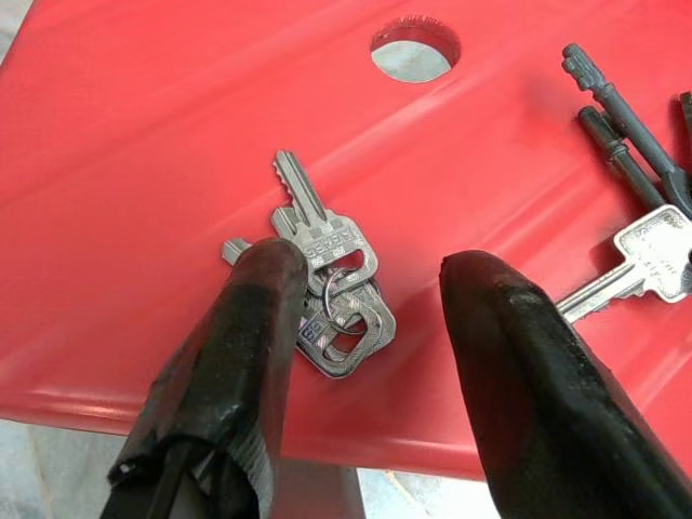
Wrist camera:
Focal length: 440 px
### Tell me the distance from the viewpoint to the red stool near (130, 162). [inches] No need to be exact. Don't use digits.
Five inches

### Tell me if the silver keys near (329, 280) is nearer to the camera than 7 inches. Answer yes or no.
Yes

### Range to the spot at pixel (651, 17)? [inches] No need to be exact. Don't use digits.
Six inches

### Estimate how far from the lens the spot at pixel (373, 361) is. [inches] No need to be exact. Don't use digits.
Four inches

### Please tell me whether the spot at pixel (508, 117) or the spot at pixel (389, 294) is farther from the camera.
The spot at pixel (508, 117)

